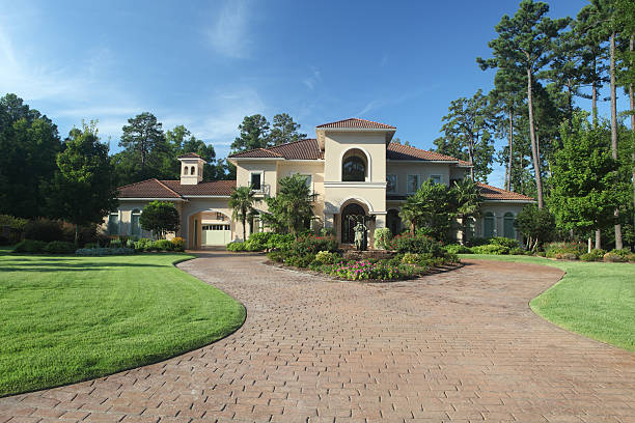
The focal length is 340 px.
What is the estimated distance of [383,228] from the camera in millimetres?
23125

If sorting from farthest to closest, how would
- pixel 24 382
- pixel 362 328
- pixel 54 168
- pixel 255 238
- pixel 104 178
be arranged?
pixel 54 168 → pixel 255 238 → pixel 104 178 → pixel 362 328 → pixel 24 382

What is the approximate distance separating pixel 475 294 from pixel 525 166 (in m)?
50.6

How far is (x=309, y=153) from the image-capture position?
2881cm

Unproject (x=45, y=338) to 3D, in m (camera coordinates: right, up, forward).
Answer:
(-3.73, -1.74, 4.70)

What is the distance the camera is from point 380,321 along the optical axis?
21.7 ft

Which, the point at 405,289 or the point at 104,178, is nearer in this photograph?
the point at 405,289

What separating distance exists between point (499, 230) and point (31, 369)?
30894 mm

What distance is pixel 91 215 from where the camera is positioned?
805 inches

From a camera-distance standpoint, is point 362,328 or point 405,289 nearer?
point 362,328

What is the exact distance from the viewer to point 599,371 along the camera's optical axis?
4.34 metres

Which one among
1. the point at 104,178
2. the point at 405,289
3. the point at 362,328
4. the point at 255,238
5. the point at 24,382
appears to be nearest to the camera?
the point at 24,382

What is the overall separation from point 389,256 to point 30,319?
13.6 meters

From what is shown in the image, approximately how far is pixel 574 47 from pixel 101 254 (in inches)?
1486

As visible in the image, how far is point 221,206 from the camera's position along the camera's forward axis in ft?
94.5

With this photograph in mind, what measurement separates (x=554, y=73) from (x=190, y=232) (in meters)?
36.3

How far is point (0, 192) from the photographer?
28141mm

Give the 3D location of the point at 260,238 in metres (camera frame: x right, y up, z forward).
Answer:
(-4.07, -1.98, 24.70)

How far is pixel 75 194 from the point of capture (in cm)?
1966

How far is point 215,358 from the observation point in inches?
181

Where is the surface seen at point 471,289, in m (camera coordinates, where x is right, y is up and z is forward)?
(4.63, -2.35, 10.32)

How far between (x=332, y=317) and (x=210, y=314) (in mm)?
2375

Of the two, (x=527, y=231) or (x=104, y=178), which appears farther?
(x=527, y=231)
